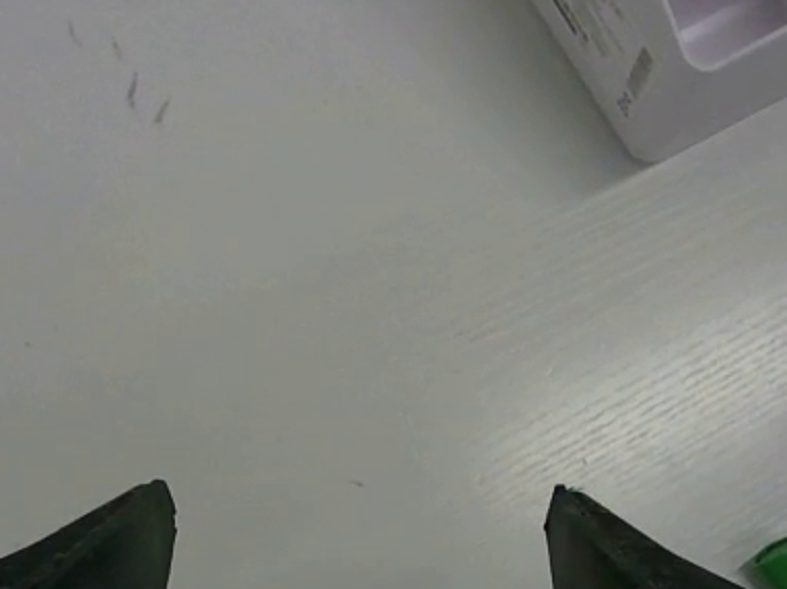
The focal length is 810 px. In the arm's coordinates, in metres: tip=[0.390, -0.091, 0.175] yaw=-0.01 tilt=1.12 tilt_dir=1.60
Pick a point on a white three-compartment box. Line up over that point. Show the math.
White three-compartment box: pixel (697, 15)
Where the gripper would land: (407, 556)
Gap right in the picture ≈ 0.125 m
Gap up in the picture ≈ 0.219 m
Picture right, in the arm's axes = (cos(yaw), sin(yaw)) = (cos(-0.01), sin(-0.01)) = (1.000, -0.010)
Picture up, in the arm's axes = (-sin(yaw), cos(yaw)) = (0.010, 1.000)
Move = gap right × picture right + gap up × picture up = 0.125 × (1.000, -0.010) + 0.219 × (0.010, 1.000) = (0.127, 0.218) m
New position = tip + move = (0.390, -0.091) + (0.127, 0.218) = (0.517, 0.127) m
Length of the move = √(0.127² + 0.218²) = 0.252 m
Lined up already (within 0.02 m)? 0.252 ≥ 0.02, so no
